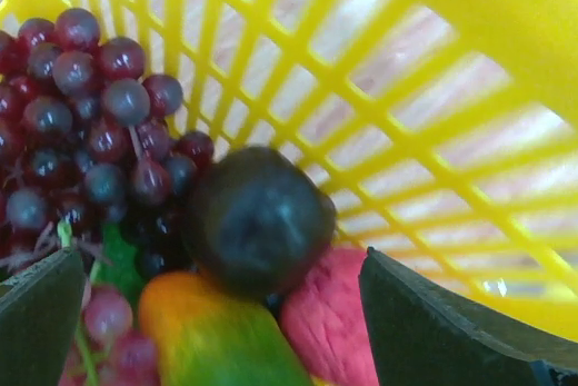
Input: Is the yellow basket at <542, 187> on the gripper's right or left side? Answer in JSON.
Output: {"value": "right"}
Input: Report the distance the green leaf at <128, 279> lies ahead of the fingertips along the gripper's heading. Report lengths in cm. Answer in JSON.
Output: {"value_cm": 4.9}
Input: Can you tell how far the yellow basket at <542, 187> is from the camera (cm)? Answer in JSON.
Output: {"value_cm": 11.9}
Input: Should you shift left or right to be lined up with the green leaf at <128, 279>? Answer in JSON.
Output: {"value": "left"}
